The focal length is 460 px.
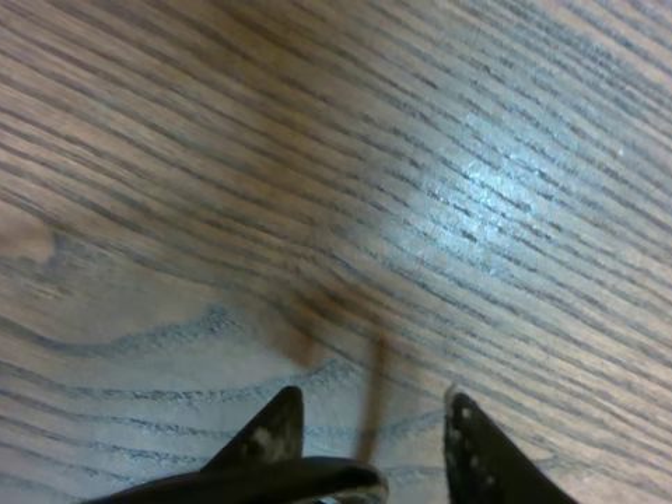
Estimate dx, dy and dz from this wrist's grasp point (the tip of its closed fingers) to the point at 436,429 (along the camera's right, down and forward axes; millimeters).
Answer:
(18, 12, 22)

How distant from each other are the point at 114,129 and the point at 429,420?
0.102 m

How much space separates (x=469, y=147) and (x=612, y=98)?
3.7 cm

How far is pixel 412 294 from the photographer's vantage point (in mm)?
110

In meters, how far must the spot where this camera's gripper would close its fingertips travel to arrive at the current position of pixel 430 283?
0.034

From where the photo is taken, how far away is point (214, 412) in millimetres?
116

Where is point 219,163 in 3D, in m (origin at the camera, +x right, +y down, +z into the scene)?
(-0.026, -0.020, 0.106)

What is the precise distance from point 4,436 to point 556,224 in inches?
5.69

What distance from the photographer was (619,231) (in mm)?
107

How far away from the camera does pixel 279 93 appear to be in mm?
102

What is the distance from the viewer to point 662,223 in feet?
0.351

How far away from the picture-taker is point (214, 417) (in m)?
0.116

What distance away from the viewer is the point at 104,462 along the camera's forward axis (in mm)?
119

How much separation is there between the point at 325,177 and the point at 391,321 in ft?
0.125

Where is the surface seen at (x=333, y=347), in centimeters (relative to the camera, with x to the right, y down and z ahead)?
(0.0, 2.4, 11.3)

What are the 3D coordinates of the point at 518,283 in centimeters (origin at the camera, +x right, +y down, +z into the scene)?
(4.6, 0.8, 11.0)

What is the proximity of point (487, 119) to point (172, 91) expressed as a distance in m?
0.071

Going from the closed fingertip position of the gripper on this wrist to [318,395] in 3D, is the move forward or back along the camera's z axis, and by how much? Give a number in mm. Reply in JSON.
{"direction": "forward", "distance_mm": 20}

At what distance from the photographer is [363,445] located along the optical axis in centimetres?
11.7

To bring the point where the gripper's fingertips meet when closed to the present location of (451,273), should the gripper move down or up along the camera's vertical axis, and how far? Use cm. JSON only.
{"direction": "up", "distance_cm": 2.9}

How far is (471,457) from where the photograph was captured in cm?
7.0
